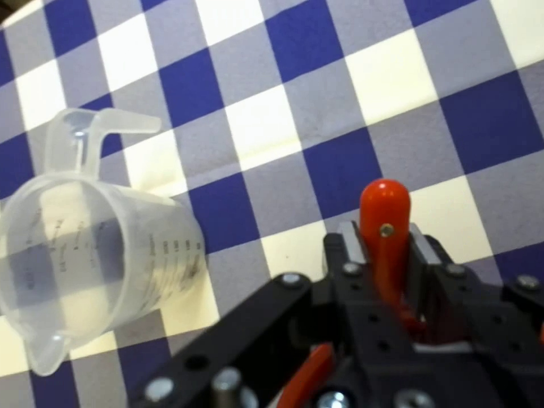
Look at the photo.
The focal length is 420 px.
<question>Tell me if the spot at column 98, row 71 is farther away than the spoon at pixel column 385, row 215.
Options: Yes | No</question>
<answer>Yes</answer>
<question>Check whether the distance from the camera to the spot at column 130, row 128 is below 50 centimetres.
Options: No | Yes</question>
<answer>Yes</answer>
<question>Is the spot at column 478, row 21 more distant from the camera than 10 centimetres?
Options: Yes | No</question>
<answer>Yes</answer>
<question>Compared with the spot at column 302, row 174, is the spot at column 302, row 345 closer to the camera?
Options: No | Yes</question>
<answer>Yes</answer>
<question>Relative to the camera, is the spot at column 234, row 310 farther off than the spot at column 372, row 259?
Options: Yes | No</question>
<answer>No</answer>
